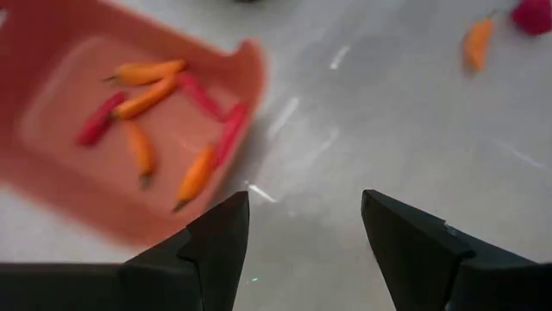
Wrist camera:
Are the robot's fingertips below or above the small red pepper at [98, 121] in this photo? Below.
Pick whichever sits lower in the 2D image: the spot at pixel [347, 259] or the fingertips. The spot at pixel [347, 259].
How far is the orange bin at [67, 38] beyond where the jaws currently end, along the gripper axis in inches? 6.4 inches.
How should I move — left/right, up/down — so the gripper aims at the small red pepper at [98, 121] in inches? Left 6.2 inches; up 0.2 inches.
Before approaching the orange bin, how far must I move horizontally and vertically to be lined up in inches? Left 7.6 inches; up 2.8 inches.
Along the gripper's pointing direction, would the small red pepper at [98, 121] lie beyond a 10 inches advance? Nope.
